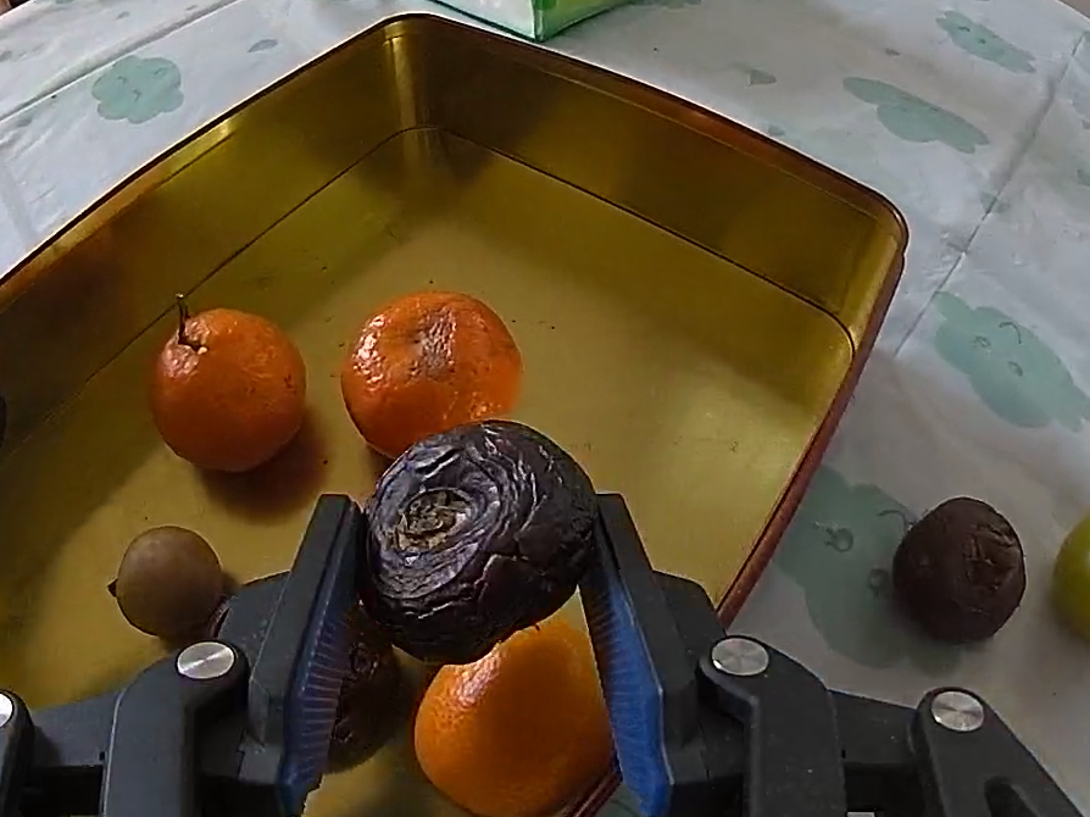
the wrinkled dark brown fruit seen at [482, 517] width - 0.038 metres.
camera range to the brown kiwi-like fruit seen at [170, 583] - 0.145 metres.
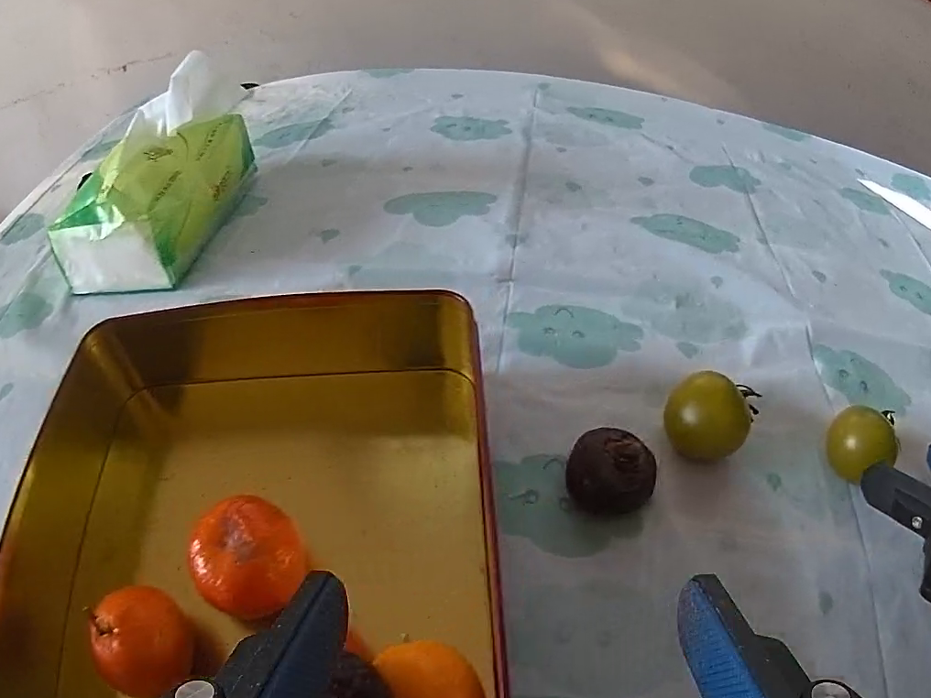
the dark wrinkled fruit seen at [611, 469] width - 0.035 metres.
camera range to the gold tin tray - 0.237 metres.
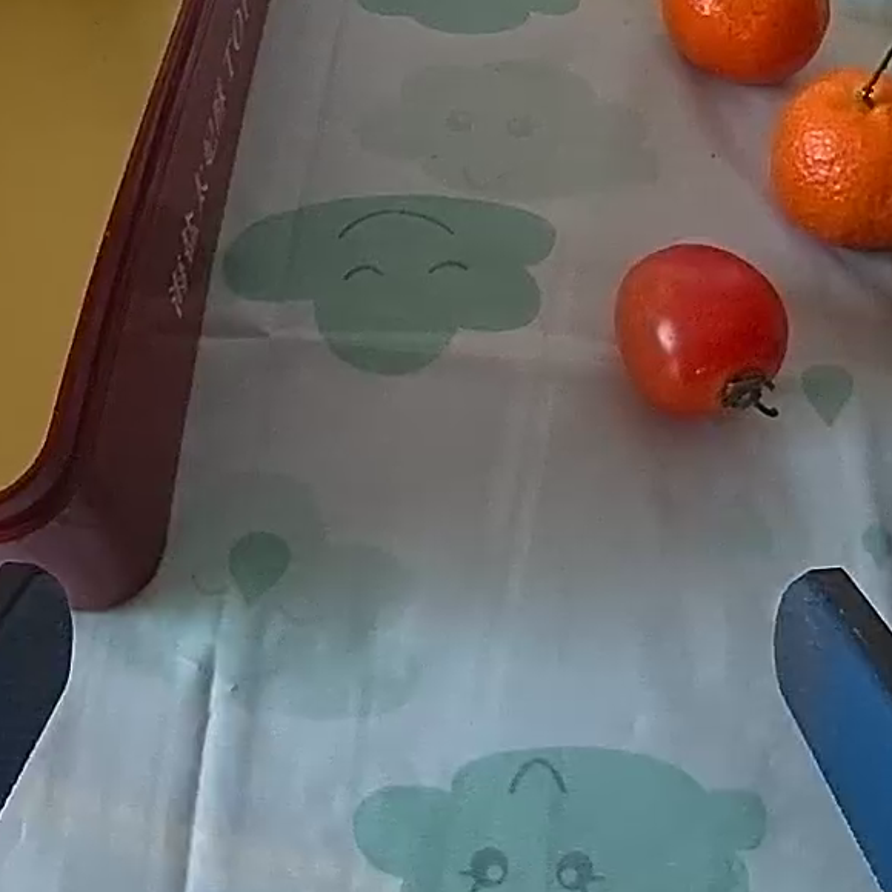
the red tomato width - 0.033 metres.
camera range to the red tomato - 0.163 metres.
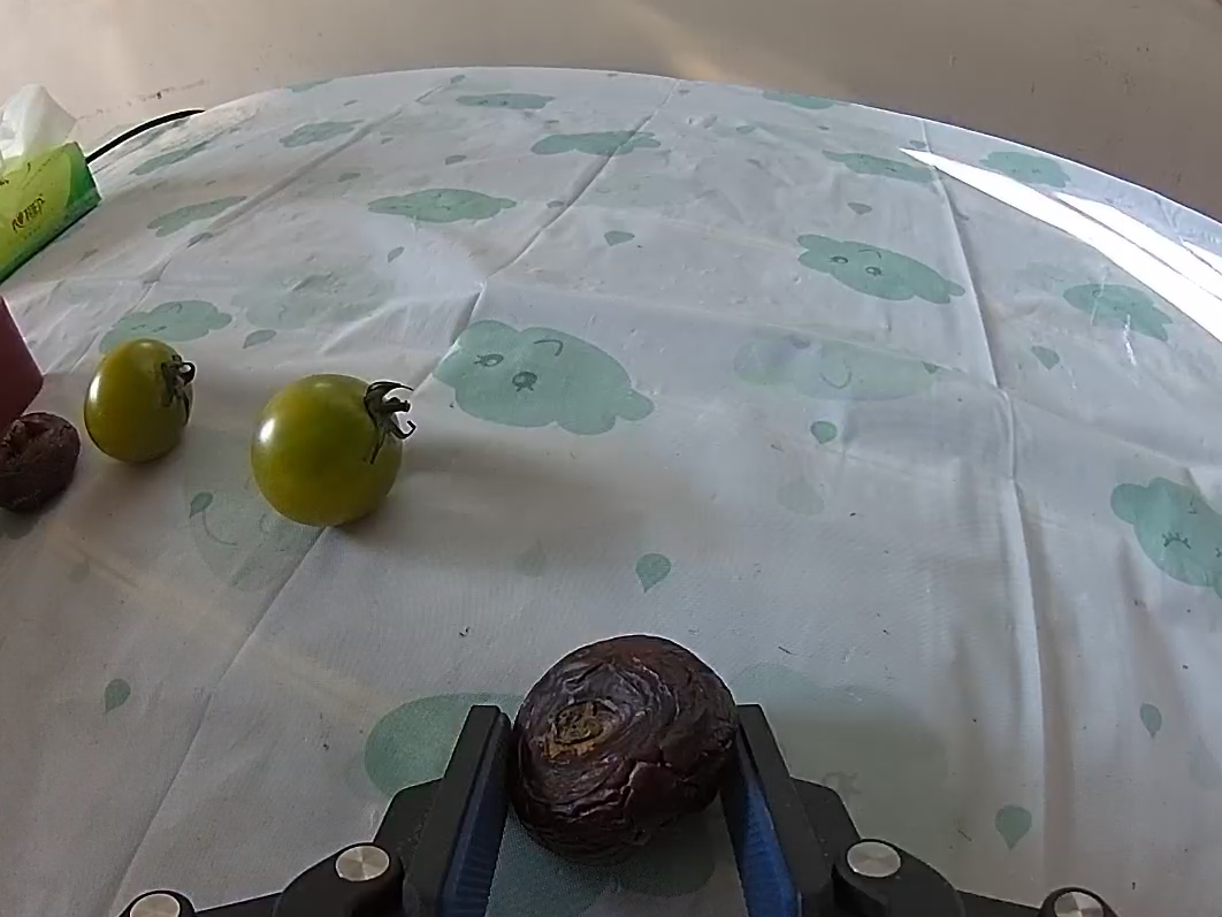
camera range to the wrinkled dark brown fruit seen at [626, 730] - 0.103 metres.
